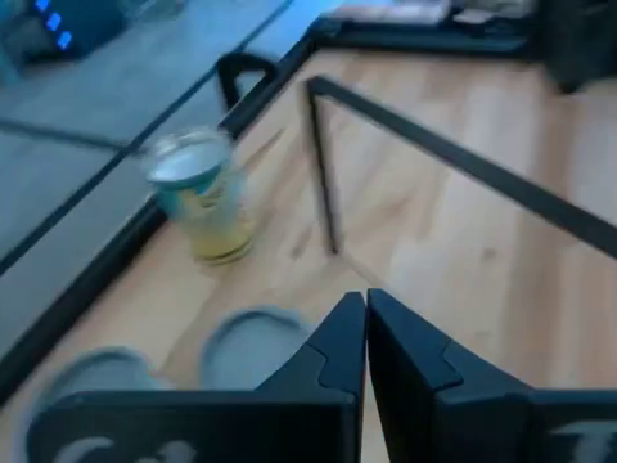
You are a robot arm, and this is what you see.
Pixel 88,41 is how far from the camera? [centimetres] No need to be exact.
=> 304 cm.
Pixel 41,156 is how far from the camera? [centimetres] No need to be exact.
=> 219 cm.
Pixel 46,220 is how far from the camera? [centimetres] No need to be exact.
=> 181 cm.
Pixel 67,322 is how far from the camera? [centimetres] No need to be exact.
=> 35 cm.
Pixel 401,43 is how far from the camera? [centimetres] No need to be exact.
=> 58 cm.
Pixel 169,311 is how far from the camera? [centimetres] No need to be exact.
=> 35 cm.
